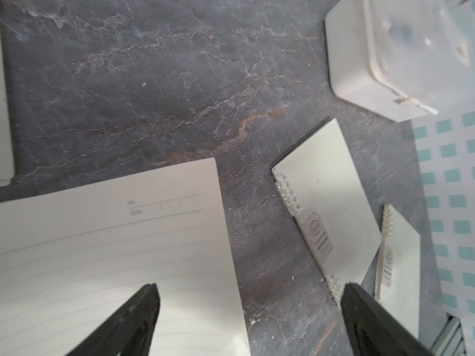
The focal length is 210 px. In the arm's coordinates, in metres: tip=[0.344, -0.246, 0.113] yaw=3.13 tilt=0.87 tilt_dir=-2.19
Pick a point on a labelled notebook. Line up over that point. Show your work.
Labelled notebook: at (50, 259)
Spot straight below the gripper: (181, 266)
Offset right in the picture ≈ -0.085 m
Offset up in the picture ≈ 0.012 m
Picture right, in the arm's axes = (cos(yaw), sin(yaw)) = (cos(3.13), sin(3.13)) = (-1.000, 0.012)
Picture up, in the arm's axes = (-sin(yaw), cos(yaw)) = (-0.012, -1.000)
Move = offset right × picture right + offset up × picture up = -0.085 × (-1.000, 0.012) + 0.012 × (-0.012, -1.000) = (0.085, -0.013) m
New position = tip + move = (0.344, -0.246) + (0.085, -0.013) = (0.429, -0.259) m
Distance to move = √(0.085² + (-0.013)²) = 0.086 m
Already lined up (within 0.02 m)? 0.086 ≥ 0.02, so no
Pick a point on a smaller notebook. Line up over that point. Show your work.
Smaller notebook: at (397, 269)
Spot straight below the gripper: (181, 266)
Offset right in the picture ≈ 0.376 m
Offset up in the picture ≈ -0.037 m
Picture right, in the arm's axes = (cos(yaw), sin(yaw)) = (cos(3.13), sin(3.13)) = (-1.000, 0.012)
Picture up, in the arm's axes = (-sin(yaw), cos(yaw)) = (-0.012, -1.000)
Move = offset right × picture right + offset up × picture up = 0.376 × (-1.000, 0.012) + (-0.037) × (-0.012, -1.000) = (-0.376, 0.042) m
New position = tip + move = (0.344, -0.246) + (-0.376, 0.042) = (-0.032, -0.204) m
Distance to move = √((-0.376)² + 0.042²) = 0.378 m
Already lined up (within 0.02 m)? 0.378 ≥ 0.02, so no
